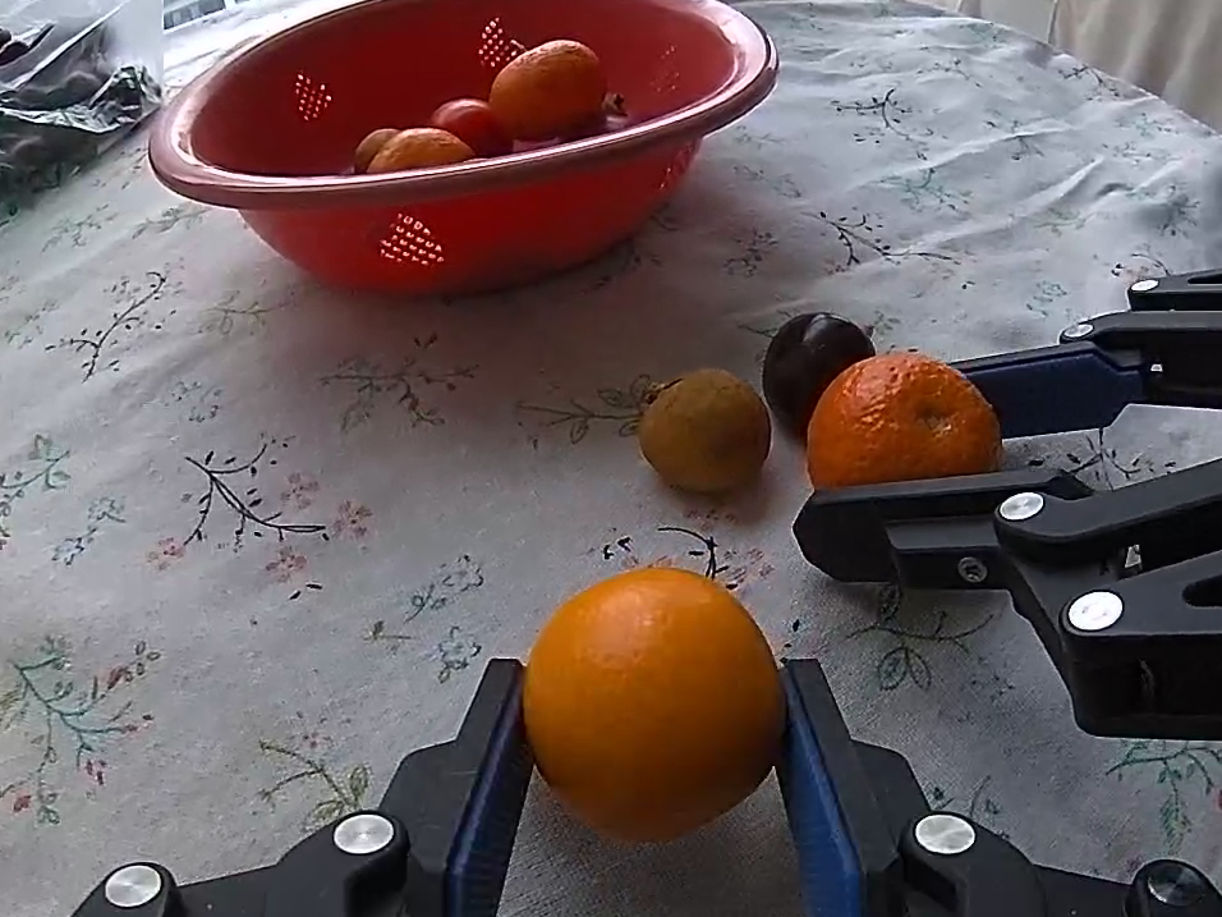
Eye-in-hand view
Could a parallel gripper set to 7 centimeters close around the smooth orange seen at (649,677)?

Yes

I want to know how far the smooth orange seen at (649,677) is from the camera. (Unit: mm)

Looks like 99 millimeters.

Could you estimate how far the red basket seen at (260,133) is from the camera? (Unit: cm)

The red basket seen at (260,133) sits about 23.6 centimeters away.

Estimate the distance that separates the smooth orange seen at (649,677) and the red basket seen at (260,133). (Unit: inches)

9.7 inches

